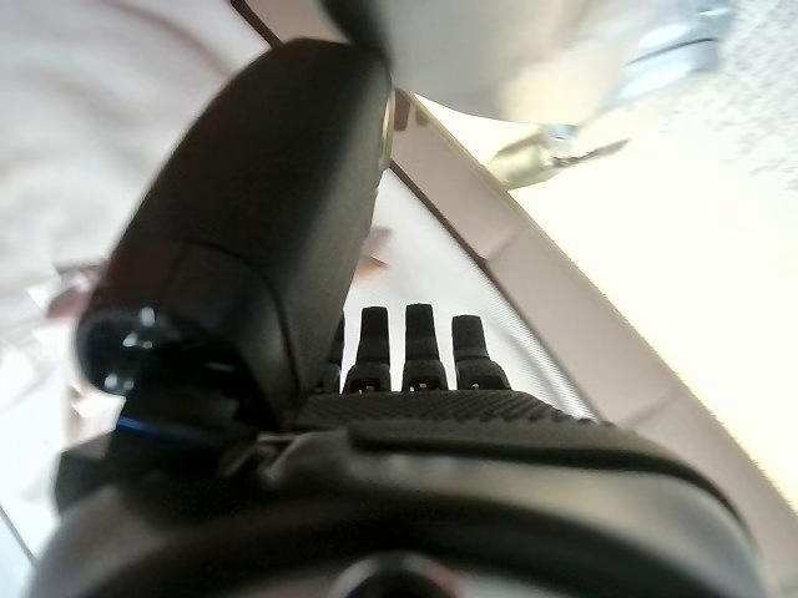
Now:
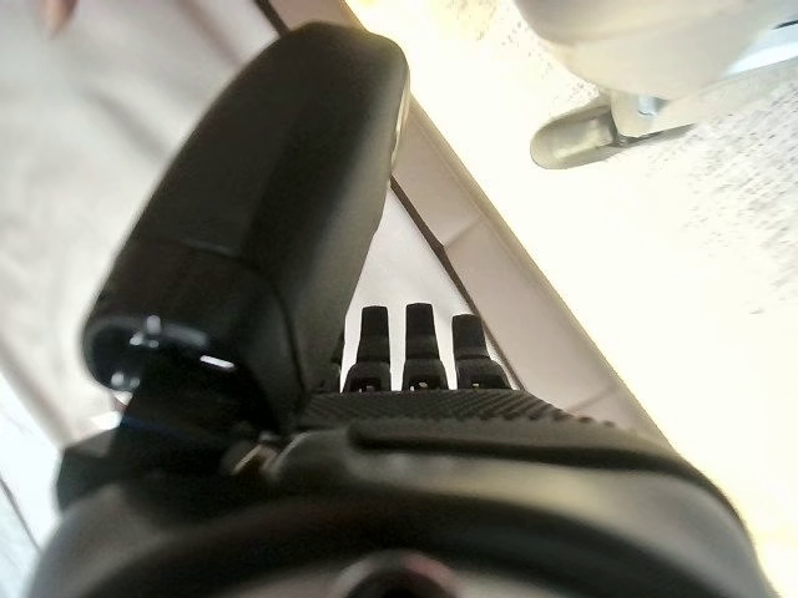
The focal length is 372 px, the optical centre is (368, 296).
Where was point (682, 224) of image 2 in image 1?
[735, 208]
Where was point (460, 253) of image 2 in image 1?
[508, 265]
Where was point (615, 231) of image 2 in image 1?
[663, 223]
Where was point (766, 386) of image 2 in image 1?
out of view
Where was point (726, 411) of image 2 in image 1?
out of view
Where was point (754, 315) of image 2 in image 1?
out of view
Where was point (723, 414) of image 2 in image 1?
out of view
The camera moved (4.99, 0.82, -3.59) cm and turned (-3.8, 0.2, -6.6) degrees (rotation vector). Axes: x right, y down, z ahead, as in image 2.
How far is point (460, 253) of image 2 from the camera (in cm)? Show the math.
Same point in image 1: (508, 265)
Lens distortion: small
Without the rotation = (508, 265) rotated by (3.8, -0.2, 6.6) degrees = (511, 256)
Disparity in x = 511 - 460 = 51 px
Pixels from centre = 511 - 368 = 143 px
Depth = (focal length * move right - pixels from centre * move ahead) / disparity = (372 * 4.99 - 143 * (-3.59)) / 51 = (1856.28 - (-513.37)) / 51 = 2369.65 / 51 = 46.5 cm
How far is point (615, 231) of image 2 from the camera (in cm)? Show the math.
Same point in image 1: (663, 223)
Lens distortion: small
Without the rotation = (663, 223) rotated by (3.8, -0.2, 6.6) degrees = (672, 232)
Disparity in x = 672 - 615 = 57 px
Pixels from centre = 672 - 368 = 304 px
Depth = (focal length * move right - pixels from centre * move ahead) / disparity = (372 * 4.99 - 304 * (-3.59)) / 57 = (1856.28 - (-1091.36)) / 57 = 2947.64 / 57 = 51.7 cm
